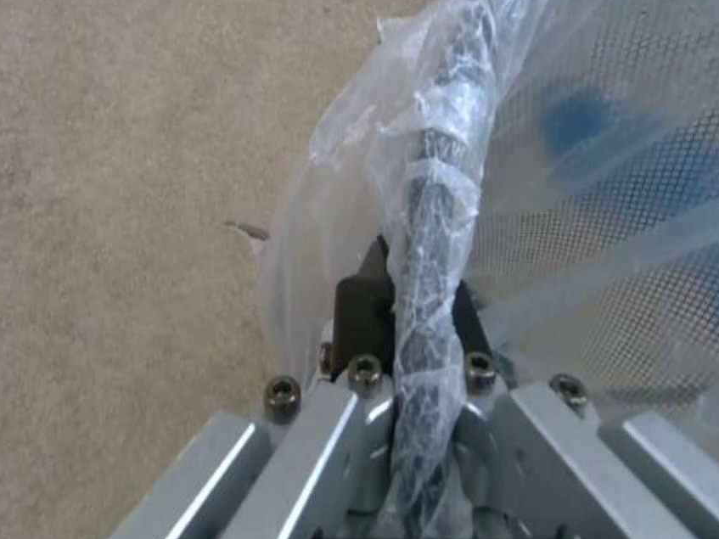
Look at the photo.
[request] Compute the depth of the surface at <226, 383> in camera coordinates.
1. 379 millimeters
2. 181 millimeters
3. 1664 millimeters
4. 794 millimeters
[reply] 1. 379 millimeters
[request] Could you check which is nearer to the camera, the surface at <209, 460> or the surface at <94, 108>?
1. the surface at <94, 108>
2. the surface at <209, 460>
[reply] 2. the surface at <209, 460>
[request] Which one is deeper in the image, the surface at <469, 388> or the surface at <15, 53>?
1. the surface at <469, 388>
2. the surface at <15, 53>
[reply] 2. the surface at <15, 53>
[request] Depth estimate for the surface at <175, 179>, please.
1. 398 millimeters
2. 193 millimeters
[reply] 1. 398 millimeters
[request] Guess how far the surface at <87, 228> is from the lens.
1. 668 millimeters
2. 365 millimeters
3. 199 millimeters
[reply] 2. 365 millimeters
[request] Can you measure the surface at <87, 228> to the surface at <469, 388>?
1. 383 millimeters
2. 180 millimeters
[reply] 1. 383 millimeters
